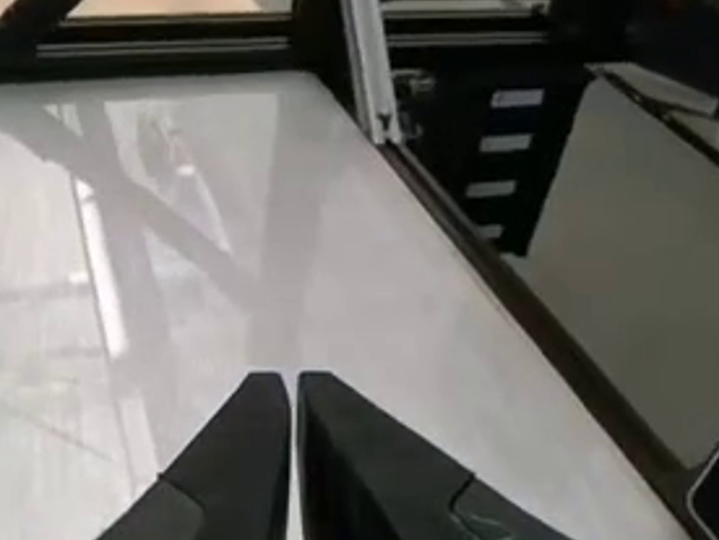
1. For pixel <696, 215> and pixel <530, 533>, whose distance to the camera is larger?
Between pixel <696, 215> and pixel <530, 533>, the one lying at greater depth is pixel <696, 215>.
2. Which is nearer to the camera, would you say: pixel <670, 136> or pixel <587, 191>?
Between pixel <670, 136> and pixel <587, 191>, the lens is nearest to pixel <587, 191>.
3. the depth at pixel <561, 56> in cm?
Along the camera's viewing axis, pixel <561, 56> is 72 centimetres out.
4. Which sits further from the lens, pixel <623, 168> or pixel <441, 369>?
Between pixel <441, 369> and pixel <623, 168>, the greater distance from the camera belongs to pixel <623, 168>.
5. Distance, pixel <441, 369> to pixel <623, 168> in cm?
From pixel <441, 369> to pixel <623, 168> it is 225 centimetres.
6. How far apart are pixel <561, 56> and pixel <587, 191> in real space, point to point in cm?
Going straight from pixel <561, 56> to pixel <587, 191> covers 167 centimetres.
